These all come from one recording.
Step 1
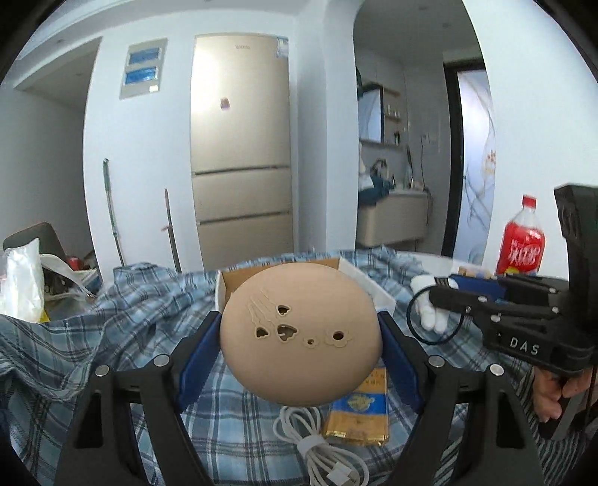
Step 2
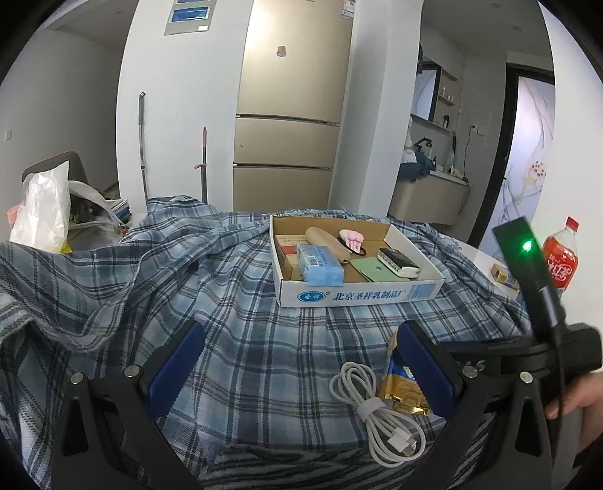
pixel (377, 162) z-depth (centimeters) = 130.3
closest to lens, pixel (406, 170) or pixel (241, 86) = pixel (241, 86)
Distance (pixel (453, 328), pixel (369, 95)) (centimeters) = 145.8
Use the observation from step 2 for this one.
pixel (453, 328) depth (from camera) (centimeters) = 26.1
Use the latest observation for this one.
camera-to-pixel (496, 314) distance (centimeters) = 26.7
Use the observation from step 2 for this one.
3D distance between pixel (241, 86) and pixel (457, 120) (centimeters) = 207.9
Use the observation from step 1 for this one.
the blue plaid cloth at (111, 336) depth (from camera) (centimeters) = 22.2
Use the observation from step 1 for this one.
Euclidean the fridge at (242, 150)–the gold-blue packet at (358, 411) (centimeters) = 115.8
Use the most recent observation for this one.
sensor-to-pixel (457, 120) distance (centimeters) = 163.5
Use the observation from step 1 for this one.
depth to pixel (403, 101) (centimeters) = 183.6
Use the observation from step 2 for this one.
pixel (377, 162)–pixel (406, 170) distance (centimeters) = 23.7
